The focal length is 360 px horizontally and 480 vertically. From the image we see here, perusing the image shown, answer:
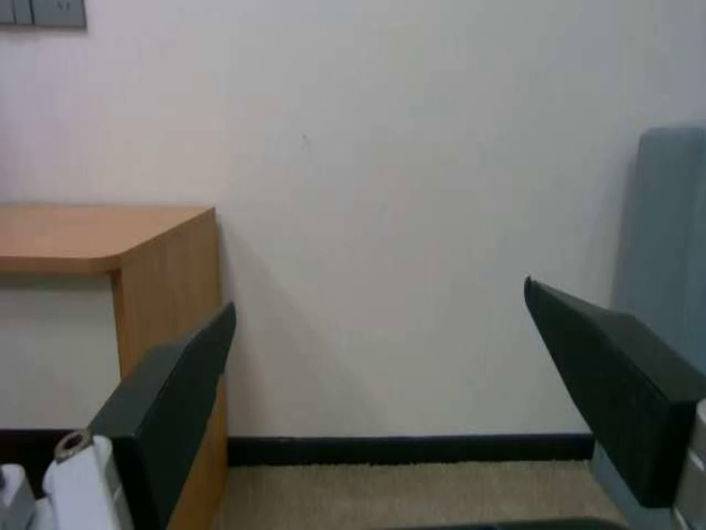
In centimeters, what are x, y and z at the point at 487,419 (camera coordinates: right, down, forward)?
(30.7, 26.4, 80.8)

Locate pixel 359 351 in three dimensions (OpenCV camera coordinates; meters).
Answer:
(0.015, 0.138, 0.769)

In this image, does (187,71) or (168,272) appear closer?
(168,272)

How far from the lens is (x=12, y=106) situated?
663 mm

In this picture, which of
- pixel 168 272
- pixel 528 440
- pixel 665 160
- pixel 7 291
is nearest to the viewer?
pixel 7 291

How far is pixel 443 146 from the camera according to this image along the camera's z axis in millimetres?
701

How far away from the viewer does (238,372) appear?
2.518ft

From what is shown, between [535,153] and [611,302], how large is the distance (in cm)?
30.4

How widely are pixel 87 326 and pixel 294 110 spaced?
0.44m

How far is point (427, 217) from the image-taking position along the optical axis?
2.373 feet

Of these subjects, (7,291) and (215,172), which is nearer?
(7,291)

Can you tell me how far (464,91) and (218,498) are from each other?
775mm

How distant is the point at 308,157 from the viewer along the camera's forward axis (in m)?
0.70

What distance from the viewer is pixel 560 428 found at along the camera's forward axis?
818 mm

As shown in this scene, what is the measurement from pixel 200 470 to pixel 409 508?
410 millimetres

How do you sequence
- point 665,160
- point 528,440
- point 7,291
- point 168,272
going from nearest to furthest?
point 7,291 < point 168,272 < point 665,160 < point 528,440

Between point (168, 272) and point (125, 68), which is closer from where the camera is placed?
point (168, 272)

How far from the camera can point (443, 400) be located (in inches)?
31.31

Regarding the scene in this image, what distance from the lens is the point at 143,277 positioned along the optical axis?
427 mm

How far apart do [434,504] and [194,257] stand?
1.942 feet

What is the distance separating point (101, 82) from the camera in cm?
66.1

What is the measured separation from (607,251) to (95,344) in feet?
2.98

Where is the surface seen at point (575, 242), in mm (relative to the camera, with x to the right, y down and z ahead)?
(468, -37, 740)
